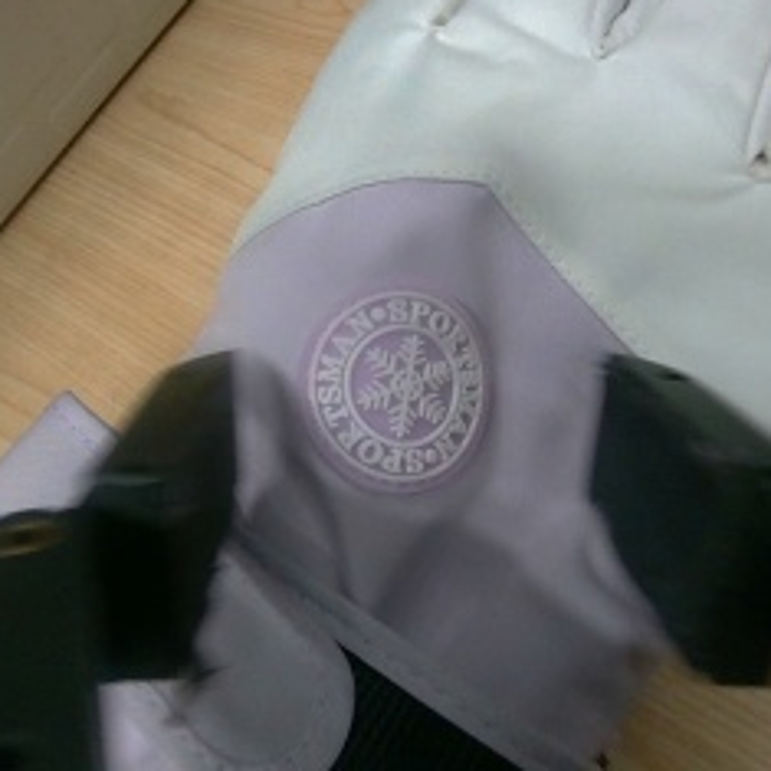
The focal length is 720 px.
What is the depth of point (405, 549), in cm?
9.8
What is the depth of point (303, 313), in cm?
11.0
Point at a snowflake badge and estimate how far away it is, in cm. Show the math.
Location: (398, 398)
Edge pixels: (396, 293), (396, 487)
Span in pixels = 487 − 293 = 194 px
Real span ≈ 2.8 cm
Depth = focal length × real span / span in pixels = 720 × 2.8 / 194 = 10.4 cm
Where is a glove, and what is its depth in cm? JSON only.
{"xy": [595, 172], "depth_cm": 10.9}
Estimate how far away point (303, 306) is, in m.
0.110
